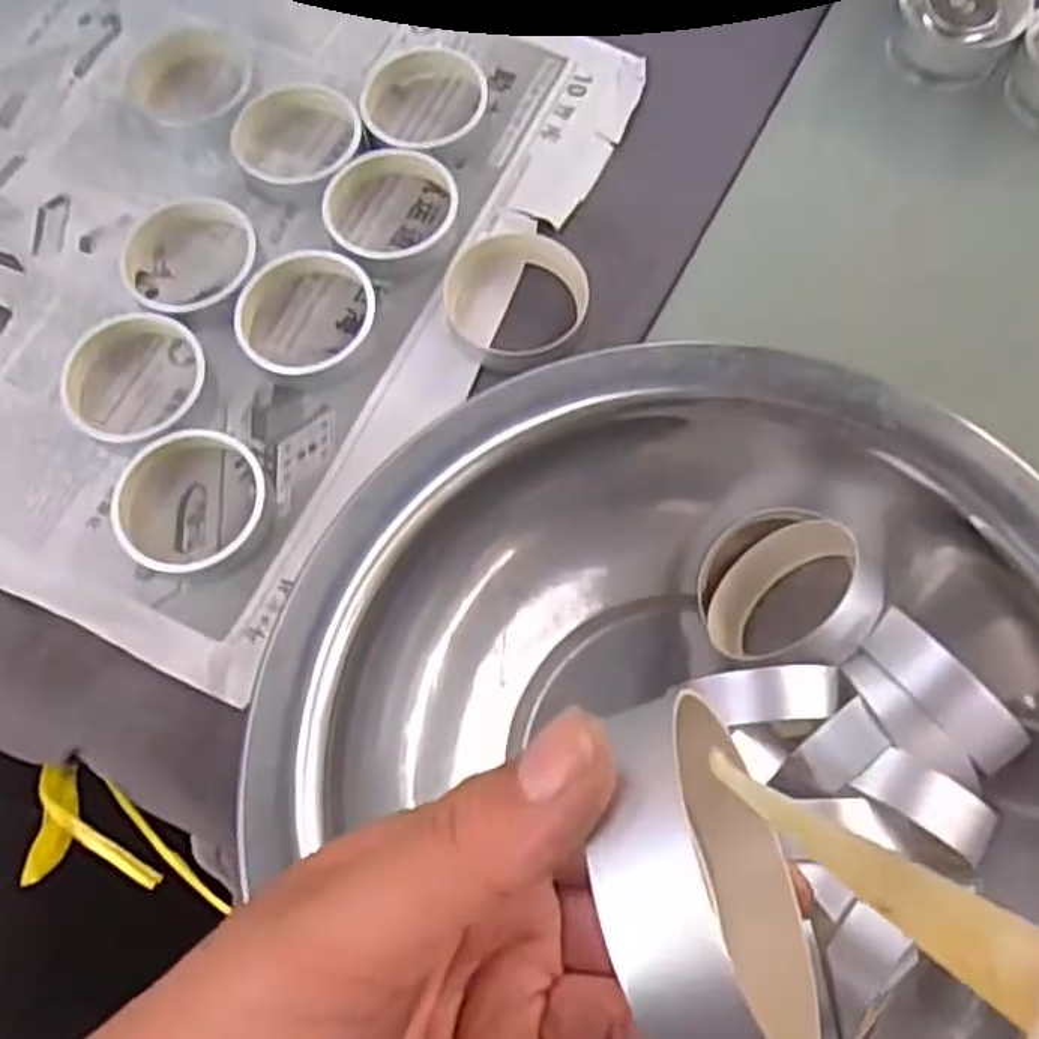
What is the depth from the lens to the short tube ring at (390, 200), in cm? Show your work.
Opposite edges: (321, 207), (458, 207)
True size across the line of sight ≈ 6.7 cm
Size in the image = 458 - 321 = 137 px
Focal length ≈ 900 px
Distance from the camera = focal length · true size / size in the image = 900 · 6.7 / 137 = 44.0 cm
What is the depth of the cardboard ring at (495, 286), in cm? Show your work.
Opposite edges: (442, 300), (590, 300)
True size across the line of sight ≈ 6.9 cm
Size in the image = 590 - 442 = 148 px
Distance from the camera = focal length · true size / size in the image = 900 · 6.9 / 148 = 42.0 cm
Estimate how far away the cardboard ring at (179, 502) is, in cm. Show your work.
Opposite edges: (110, 502), (268, 502)
True size across the line of sight ≈ 6.9 cm
Size in the image = 268 - 110 = 158 px
Distance from the camera = focal length · true size / size in the image = 900 · 6.9 / 158 = 39.3 cm
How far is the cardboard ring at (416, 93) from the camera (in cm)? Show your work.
Opposite edges: (359, 98), (488, 98)
True size across the line of sight ≈ 6.6 cm
Size in the image = 488 - 359 = 129 px
Distance from the camera = focal length · true size / size in the image = 900 · 6.6 / 129 = 46.0 cm
